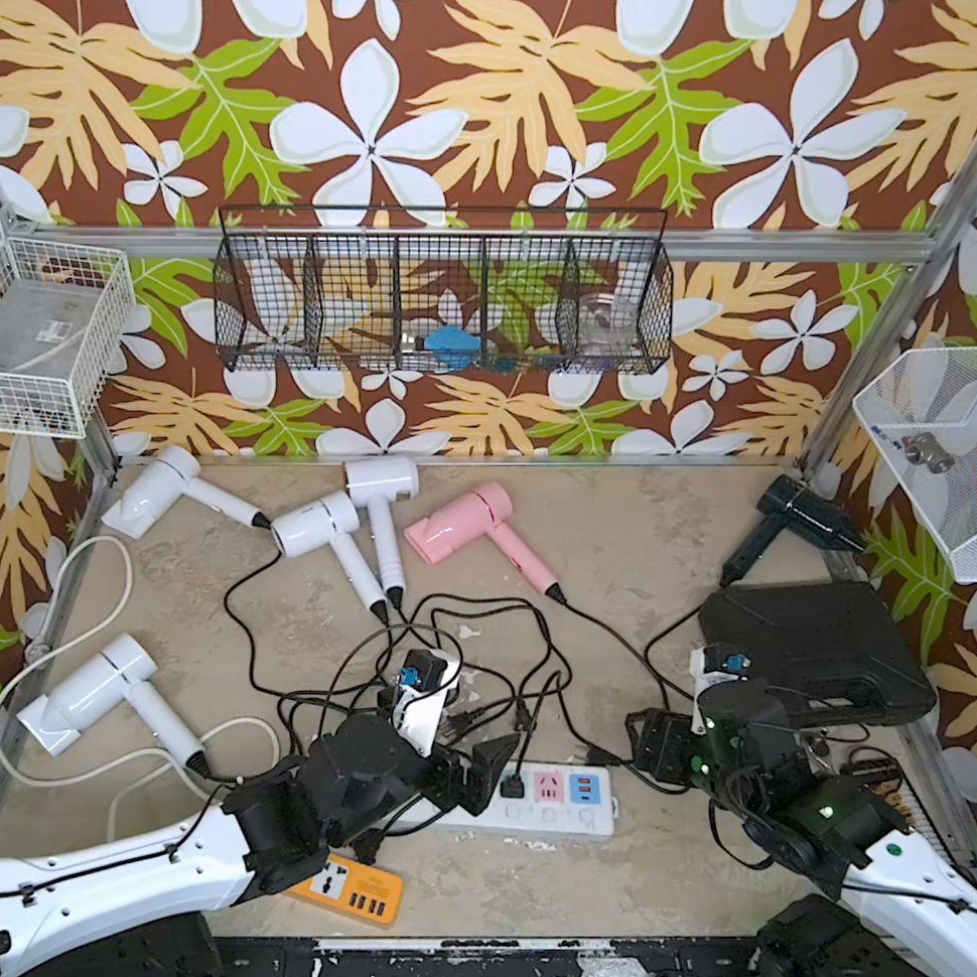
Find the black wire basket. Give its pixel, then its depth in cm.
(466, 291), 98.8 cm
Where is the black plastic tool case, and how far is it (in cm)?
(821, 654), 94.2 cm
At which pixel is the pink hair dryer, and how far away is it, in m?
(479, 514), 1.094 m
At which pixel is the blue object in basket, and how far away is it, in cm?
(457, 347), 95.7 cm
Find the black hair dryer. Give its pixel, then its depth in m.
(789, 501), 1.110 m
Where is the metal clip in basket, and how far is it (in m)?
(924, 447), 0.874 m
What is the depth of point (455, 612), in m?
1.044
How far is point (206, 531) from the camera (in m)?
1.136
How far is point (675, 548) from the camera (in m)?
1.127
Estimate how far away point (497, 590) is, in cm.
106.9
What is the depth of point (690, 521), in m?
1.159
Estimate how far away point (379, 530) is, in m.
1.102
